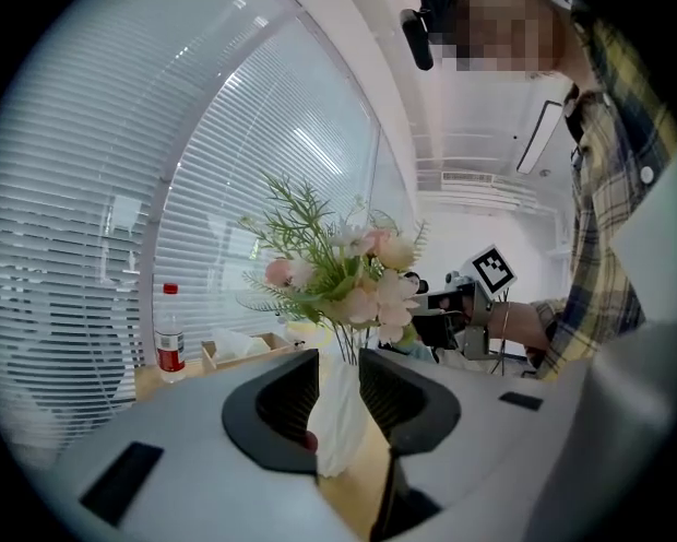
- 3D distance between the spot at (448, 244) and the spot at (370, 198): 224.4 cm
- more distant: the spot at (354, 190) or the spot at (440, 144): the spot at (440, 144)
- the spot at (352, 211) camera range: 95.9 cm
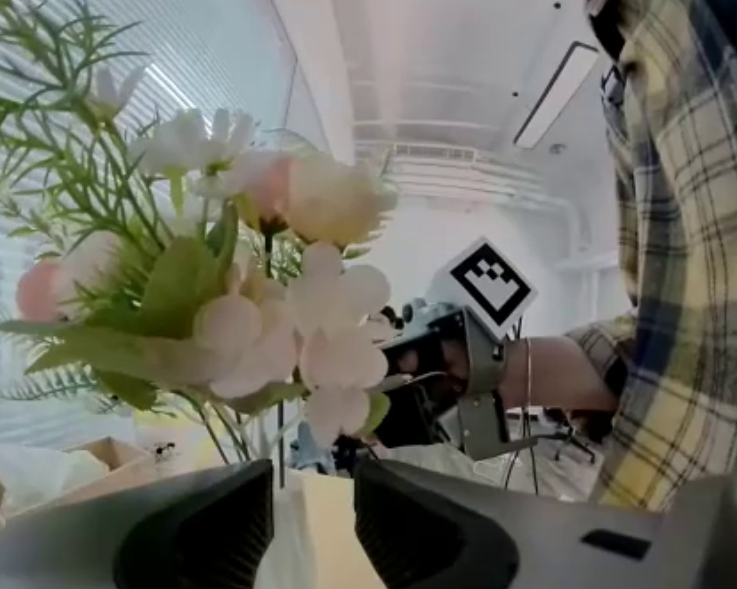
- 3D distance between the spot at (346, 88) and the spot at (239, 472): 308.0 cm
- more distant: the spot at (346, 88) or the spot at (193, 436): the spot at (346, 88)
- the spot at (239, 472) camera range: 7.3 cm
